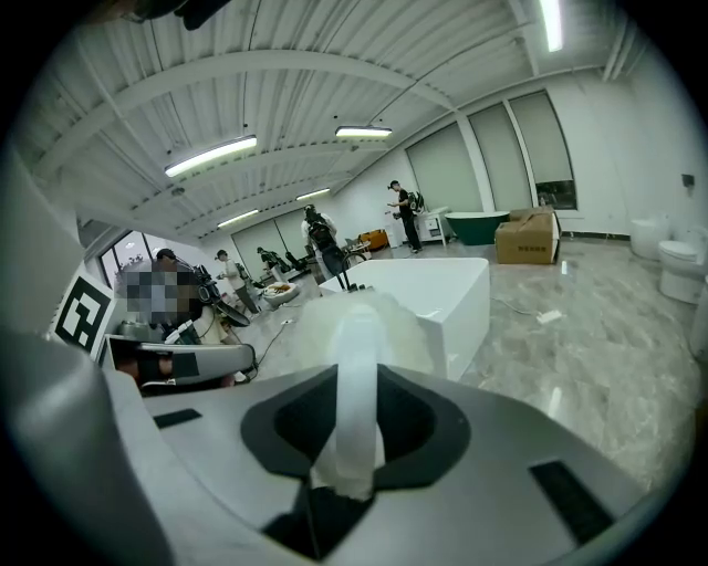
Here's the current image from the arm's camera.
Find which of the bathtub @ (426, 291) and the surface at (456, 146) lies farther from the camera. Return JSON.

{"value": "surface at (456, 146)"}

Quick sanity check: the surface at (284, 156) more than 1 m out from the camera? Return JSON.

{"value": true}

